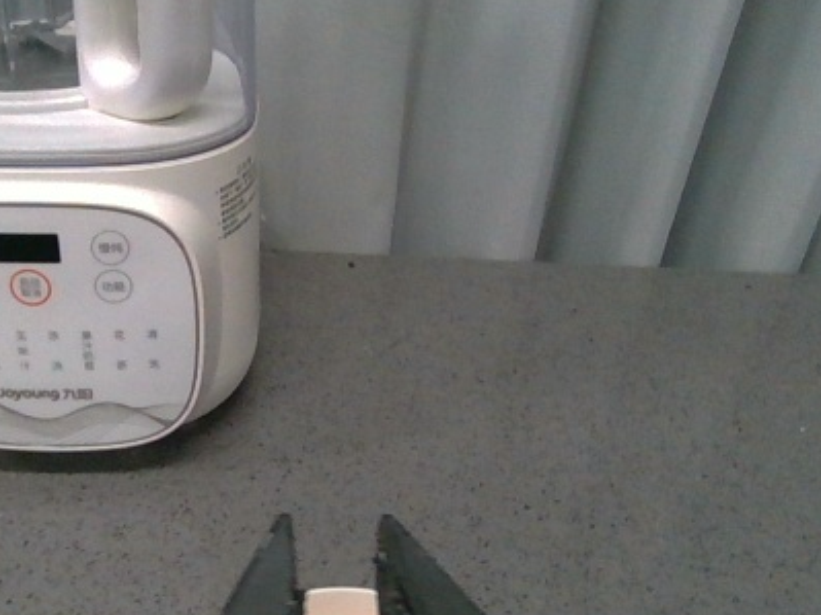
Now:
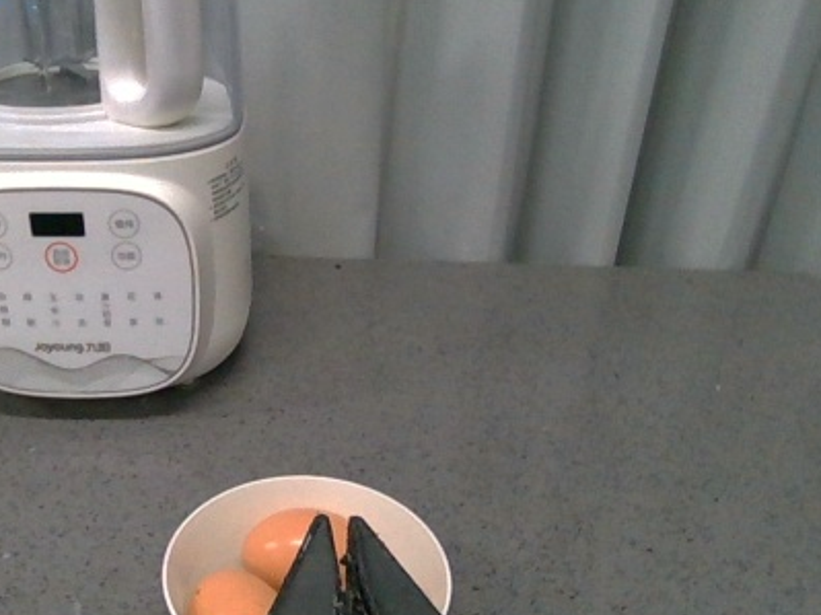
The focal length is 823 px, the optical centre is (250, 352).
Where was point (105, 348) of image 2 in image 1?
[87, 395]
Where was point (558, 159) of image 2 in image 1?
[605, 143]
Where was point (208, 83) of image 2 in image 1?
[216, 60]
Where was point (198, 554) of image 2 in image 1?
out of view
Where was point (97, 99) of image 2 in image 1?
[75, 81]
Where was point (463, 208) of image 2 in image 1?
[495, 199]
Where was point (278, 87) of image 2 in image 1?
[288, 55]
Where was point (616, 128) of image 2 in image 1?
[675, 110]
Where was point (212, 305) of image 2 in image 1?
[218, 338]
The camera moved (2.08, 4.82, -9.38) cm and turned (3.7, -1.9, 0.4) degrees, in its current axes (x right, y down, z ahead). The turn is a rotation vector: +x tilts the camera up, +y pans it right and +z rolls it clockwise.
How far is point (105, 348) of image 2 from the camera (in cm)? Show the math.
Same point in image 1: (87, 395)
Lens distortion: small
Without the rotation = (87, 395) rotated by (-3.7, 1.9, -0.4) degrees = (115, 449)
Parallax in y = 449 - 348 = 101 px
Pixels from centre = 449 - 352 = 97 px
Depth = (focal length · move down - pixels from centre · move ahead) / parallax = (823 · 4.82 - 97 · (-9.38)) / 101 = (3966.86 - (-909.86)) / 101 = 4876.72 / 101 = 48.3 cm
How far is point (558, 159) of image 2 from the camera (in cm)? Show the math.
Same point in image 1: (605, 143)
Lens distortion: small
Without the rotation = (605, 143) rotated by (-3.7, 1.9, -0.4) degrees = (631, 194)
Parallax in x = 631 - 558 = 73 px
Pixels from centre = 631 - 250 = 381 px
Depth = (focal length · move right - pixels from centre · move ahead) / parallax = (823 · 2.08 - 381 · (-9.38)) / 73 = (1711.84 - (-3573.78)) / 73 = 5285.62 / 73 = 72.4 cm
